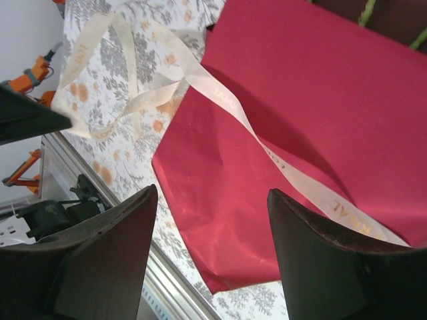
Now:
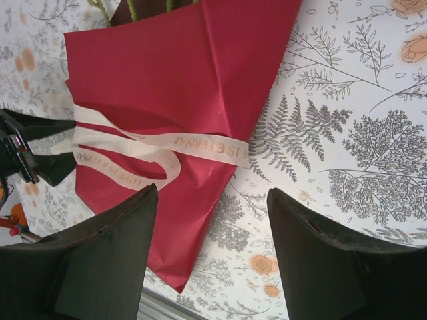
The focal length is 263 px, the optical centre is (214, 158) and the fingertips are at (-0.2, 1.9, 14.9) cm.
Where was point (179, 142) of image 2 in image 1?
[339, 211]
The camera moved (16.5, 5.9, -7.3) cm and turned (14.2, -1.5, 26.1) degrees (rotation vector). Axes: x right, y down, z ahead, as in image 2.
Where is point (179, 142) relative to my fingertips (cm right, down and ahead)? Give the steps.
Match in image 1: (339, 211)
Lens distortion: small
Corrected for the turn = (339, 211) rotated by (-14.2, 1.5, -26.1) degrees = (381, 214)
Parallax in x = 381 - 179 = 202 px
Pixels from centre = 381 - 214 = 167 px
Depth = (focal length × move right - pixels from centre × move ahead) / parallax = (263 × 16.5 - 167 × (-7.3)) / 202 = (4339.5 - (-1219.1)) / 202 = 5558.6 / 202 = 27.5 cm
Right of the camera = (x - centre x) × depth / focal length = (179 - 214) × 27.5 / 263 = -3.7 cm
Down from the camera = (y - centre y) × depth / focal length = (142 - 158) × 27.5 / 263 = -1.7 cm
From the fingertips = (right, down, depth) - fingertips = (-3.7, -1.7, 27.5) - (-0.2, 1.9, 14.9) = (-3.5, -3.6, 12.6) cm
Between the fingers? no
